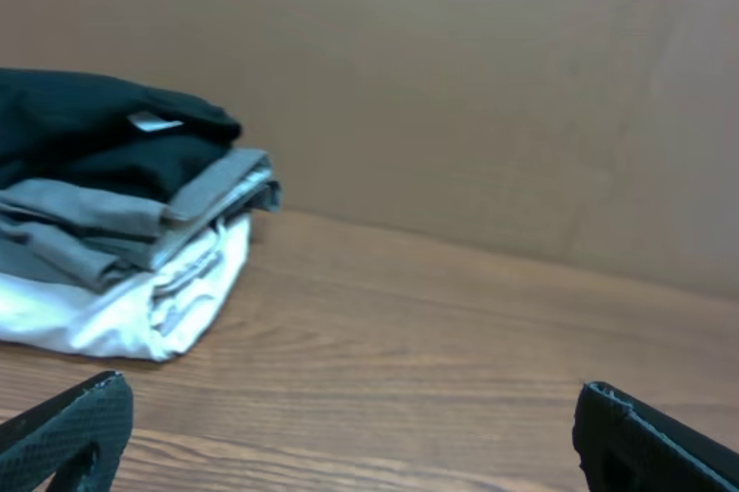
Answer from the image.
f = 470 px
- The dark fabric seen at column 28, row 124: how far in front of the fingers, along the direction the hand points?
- 23.2 cm
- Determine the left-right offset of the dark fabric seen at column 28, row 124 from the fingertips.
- 21.6 cm to the left
